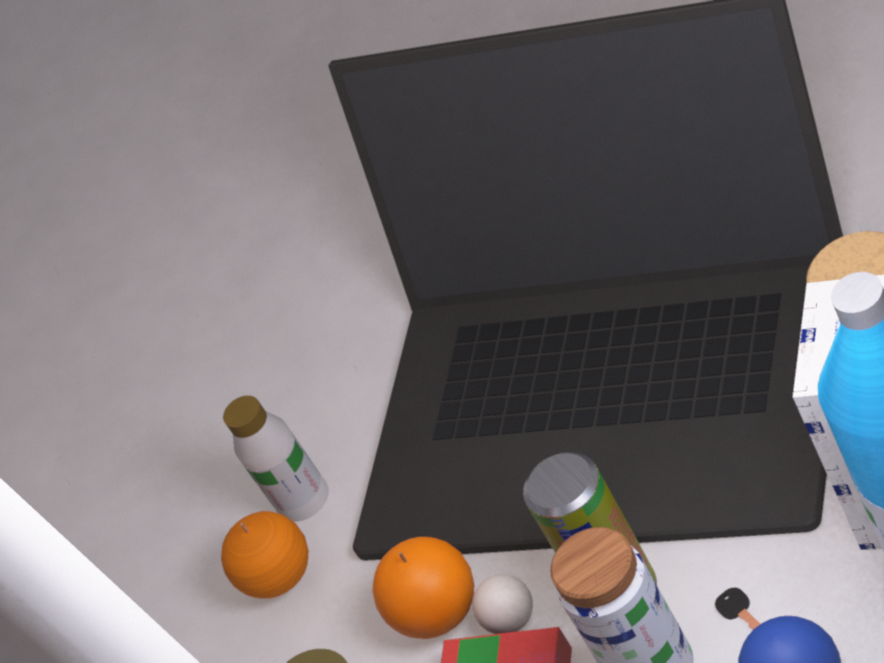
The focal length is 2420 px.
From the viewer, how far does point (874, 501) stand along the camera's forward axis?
146.8 cm

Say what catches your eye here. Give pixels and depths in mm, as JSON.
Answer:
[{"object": "bottle", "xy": [275, 459], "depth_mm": 1811}, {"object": "ball", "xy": [502, 604], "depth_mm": 1685}]

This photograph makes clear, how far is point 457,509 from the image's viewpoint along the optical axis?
1.79 meters

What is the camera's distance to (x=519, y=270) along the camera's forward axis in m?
1.90

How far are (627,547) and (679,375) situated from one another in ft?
0.88

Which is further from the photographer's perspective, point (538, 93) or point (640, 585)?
point (538, 93)

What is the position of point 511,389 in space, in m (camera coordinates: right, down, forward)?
(0.053, 0.045, 1.848)

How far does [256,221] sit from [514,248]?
31.5 centimetres

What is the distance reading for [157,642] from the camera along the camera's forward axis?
1.28 metres

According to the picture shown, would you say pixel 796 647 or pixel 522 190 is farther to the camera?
pixel 522 190

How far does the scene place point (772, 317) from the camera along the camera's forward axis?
1.79 metres

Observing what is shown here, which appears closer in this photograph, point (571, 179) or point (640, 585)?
point (640, 585)

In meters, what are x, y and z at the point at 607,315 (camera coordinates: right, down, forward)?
(0.127, -0.012, 1.860)

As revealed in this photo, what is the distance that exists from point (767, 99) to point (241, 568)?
515mm

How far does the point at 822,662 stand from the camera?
1540mm

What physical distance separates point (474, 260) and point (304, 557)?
27.9 centimetres

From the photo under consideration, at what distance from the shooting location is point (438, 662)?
172.2 cm

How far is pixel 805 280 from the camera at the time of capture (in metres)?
1.81
